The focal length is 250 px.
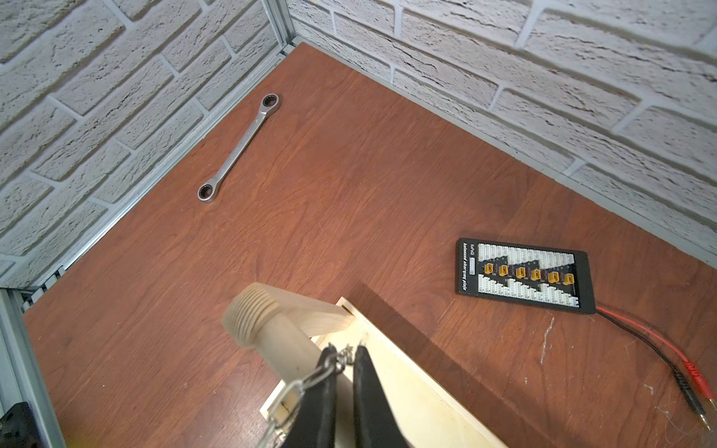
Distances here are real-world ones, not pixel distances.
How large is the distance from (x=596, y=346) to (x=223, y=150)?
59.1cm

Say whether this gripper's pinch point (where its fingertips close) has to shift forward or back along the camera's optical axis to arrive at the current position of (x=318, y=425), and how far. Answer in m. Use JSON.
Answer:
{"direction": "back", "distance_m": 0.034}

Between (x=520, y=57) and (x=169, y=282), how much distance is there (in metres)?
0.555

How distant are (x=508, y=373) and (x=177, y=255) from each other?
483 mm

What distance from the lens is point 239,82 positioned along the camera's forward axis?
556mm

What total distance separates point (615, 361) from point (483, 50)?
1.207 ft

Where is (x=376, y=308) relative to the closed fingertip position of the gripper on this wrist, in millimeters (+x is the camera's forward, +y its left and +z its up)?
(236, -39, -58)

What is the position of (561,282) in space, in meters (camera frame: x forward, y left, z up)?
(0.296, -0.255, -0.069)

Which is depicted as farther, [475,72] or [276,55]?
[276,55]

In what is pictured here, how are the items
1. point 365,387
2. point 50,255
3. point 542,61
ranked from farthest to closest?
point 50,255 > point 542,61 > point 365,387

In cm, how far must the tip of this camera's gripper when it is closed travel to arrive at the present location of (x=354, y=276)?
25.5

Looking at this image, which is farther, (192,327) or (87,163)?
(87,163)

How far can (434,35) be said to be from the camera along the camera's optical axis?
348 millimetres

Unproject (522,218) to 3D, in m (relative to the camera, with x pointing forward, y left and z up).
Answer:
(0.340, -0.239, 0.002)

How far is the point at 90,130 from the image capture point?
41.0 cm

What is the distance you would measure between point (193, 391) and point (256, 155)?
0.341m

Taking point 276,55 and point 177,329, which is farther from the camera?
point 276,55

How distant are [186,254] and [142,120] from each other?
10.06 inches

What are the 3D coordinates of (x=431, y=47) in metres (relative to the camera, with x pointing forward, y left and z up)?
(0.363, -0.124, 0.232)

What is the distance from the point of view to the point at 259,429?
1.014 feet

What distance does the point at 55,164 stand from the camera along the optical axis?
15.81 inches

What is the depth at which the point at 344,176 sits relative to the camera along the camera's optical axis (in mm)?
403

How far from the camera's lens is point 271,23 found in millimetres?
538

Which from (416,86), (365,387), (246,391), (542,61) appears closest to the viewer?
(365,387)

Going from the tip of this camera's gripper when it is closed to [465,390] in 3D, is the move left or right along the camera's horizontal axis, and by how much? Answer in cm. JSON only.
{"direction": "right", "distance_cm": 13.7}

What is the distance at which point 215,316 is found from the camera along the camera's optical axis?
362 mm

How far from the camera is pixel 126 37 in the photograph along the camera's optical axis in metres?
0.383
